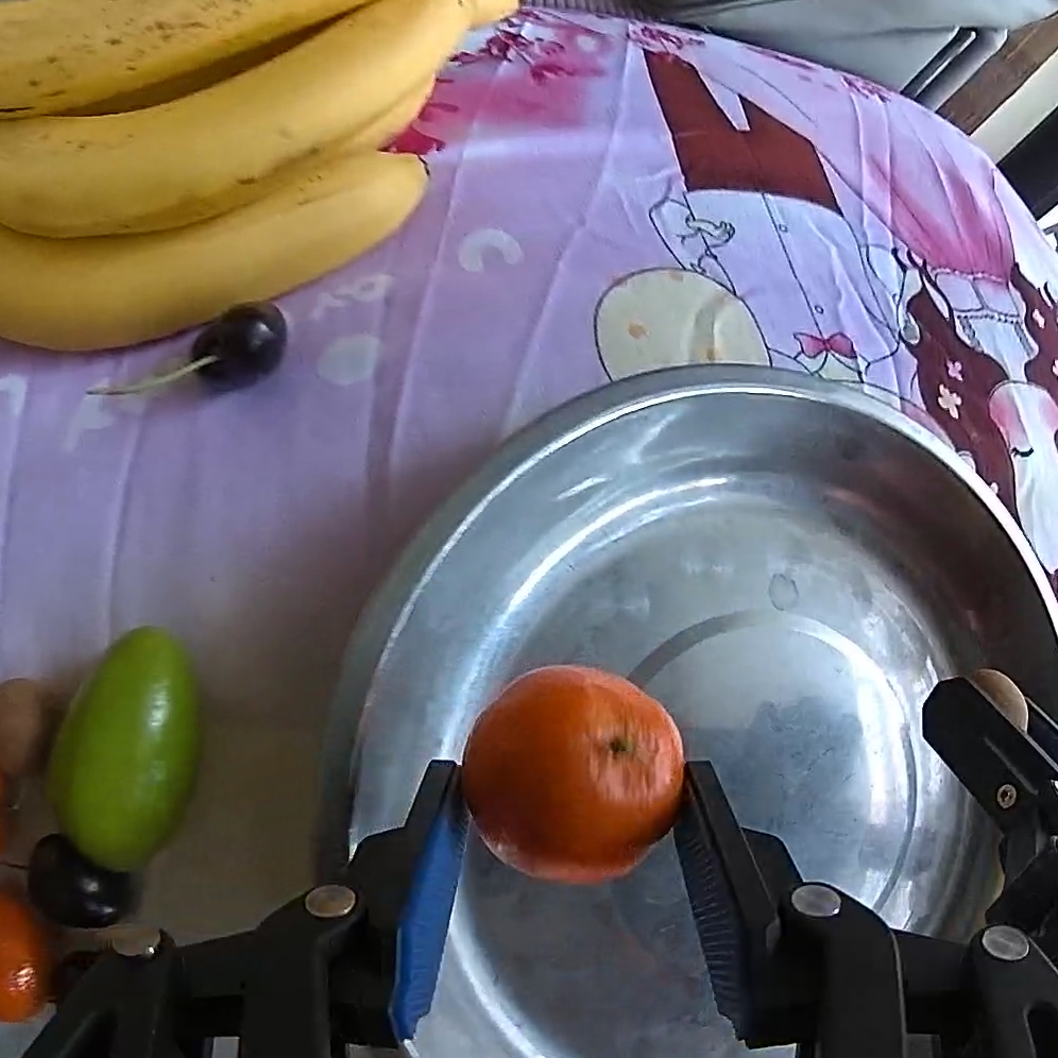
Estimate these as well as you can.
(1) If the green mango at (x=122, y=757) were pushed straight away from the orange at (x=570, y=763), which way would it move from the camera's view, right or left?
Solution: left
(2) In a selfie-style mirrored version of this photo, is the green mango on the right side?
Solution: yes
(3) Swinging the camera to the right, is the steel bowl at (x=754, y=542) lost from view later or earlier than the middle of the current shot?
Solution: later
